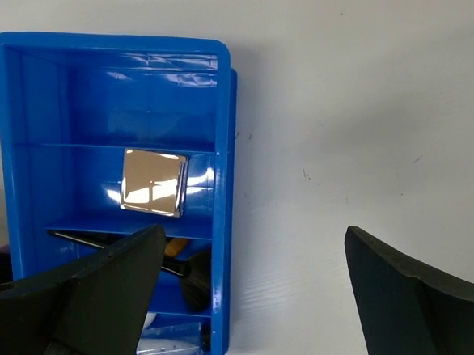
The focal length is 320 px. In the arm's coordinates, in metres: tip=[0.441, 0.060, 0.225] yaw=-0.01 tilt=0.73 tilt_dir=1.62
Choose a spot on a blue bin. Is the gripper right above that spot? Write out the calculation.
Blue bin: at (83, 97)
Going straight down, the gripper lands at: (273, 182)
Error right in the image: about -0.206 m
Error up in the image: about 0.094 m
Image right, in the arm's axes = (cos(yaw), sin(yaw)) = (cos(-0.01), sin(-0.01)) = (1.000, -0.010)
Image up, in the arm's axes = (-sin(yaw), cos(yaw)) = (0.010, 1.000)
Move = error right * image right + error up * image up = -0.206 * (1.000, -0.010) + 0.094 * (0.010, 1.000) = (-0.205, 0.096) m
Target = tip + move = (0.441, 0.060) + (-0.205, 0.096) = (0.236, 0.156) m
Length of the move = sqrt((-0.205)^2 + 0.096^2) = 0.226 m
Lined up (within 0.02 m)? 0.226 >= 0.02, so no
